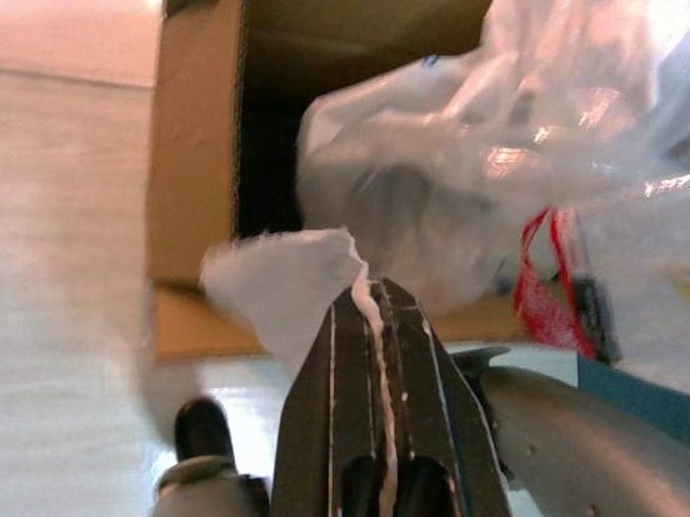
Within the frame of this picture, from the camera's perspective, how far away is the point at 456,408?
7.3 centimetres

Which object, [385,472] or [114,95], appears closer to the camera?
[385,472]

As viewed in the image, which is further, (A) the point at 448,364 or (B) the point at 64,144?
(B) the point at 64,144

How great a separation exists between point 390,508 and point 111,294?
0.627 metres

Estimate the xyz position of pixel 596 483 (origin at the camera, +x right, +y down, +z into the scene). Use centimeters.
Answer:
(13.0, 11.6, 26.5)

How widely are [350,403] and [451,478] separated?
17 mm

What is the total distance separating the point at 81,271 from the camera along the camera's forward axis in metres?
0.618

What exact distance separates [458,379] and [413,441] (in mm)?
14

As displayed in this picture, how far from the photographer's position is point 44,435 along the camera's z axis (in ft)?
1.917

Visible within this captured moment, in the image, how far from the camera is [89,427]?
59.8cm

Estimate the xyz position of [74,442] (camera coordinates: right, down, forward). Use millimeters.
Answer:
(-319, 217, 592)

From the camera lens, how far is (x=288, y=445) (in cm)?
7.0

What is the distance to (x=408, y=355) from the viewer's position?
7.9 cm

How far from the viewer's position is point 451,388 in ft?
0.247

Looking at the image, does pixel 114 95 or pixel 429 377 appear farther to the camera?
pixel 114 95

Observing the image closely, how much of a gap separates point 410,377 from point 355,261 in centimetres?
4.8

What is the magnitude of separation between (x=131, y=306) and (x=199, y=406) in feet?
0.493

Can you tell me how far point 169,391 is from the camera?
2.070 feet

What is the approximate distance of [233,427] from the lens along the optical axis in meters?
0.645

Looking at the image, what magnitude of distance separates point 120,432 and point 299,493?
0.631m

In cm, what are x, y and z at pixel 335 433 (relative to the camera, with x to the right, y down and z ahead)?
(-0.1, 2.3, 6.8)
